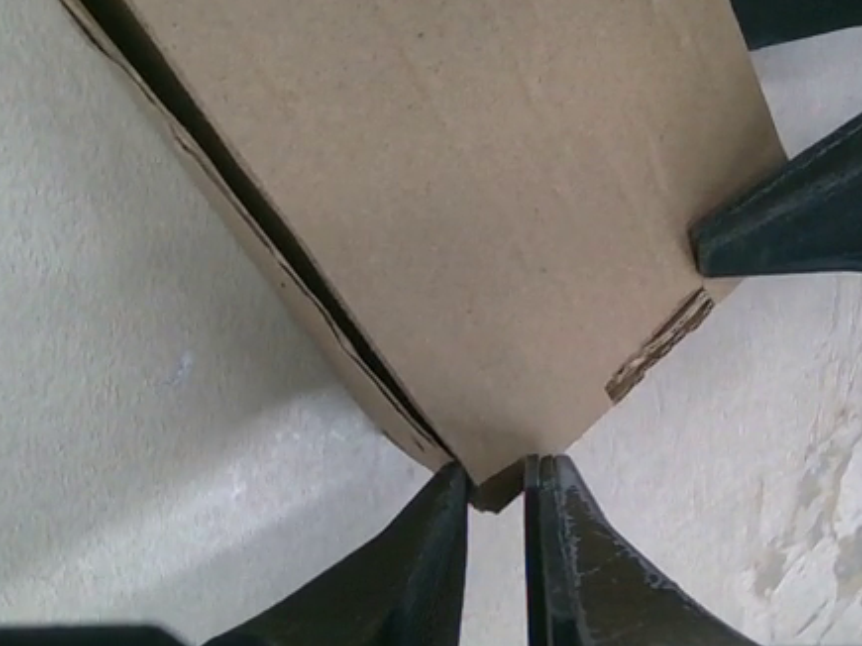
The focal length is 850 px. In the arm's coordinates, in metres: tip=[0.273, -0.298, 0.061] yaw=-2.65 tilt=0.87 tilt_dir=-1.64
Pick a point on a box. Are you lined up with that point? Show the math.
Box: pixel (415, 24)
Spot straight below the gripper: (508, 468)
Gap right in the image ≈ -0.019 m
Gap up in the image ≈ 0.071 m
Image right, in the arm's axes = (cos(yaw), sin(yaw)) = (cos(-2.65), sin(-2.65)) = (-0.882, -0.472)
Image up, in the arm's axes = (-sin(yaw), cos(yaw)) = (0.472, -0.882)
Move = gap right × image right + gap up × image up = -0.019 × (-0.882, -0.472) + 0.071 × (0.472, -0.882) = (0.050, -0.054) m
New position = tip + move = (0.273, -0.298) + (0.050, -0.054) = (0.323, -0.352) m
Length of the move = √(0.050² + (-0.054)²) = 0.074 m
Lined up (within 0.02 m)? 0.074 ≥ 0.02, so no
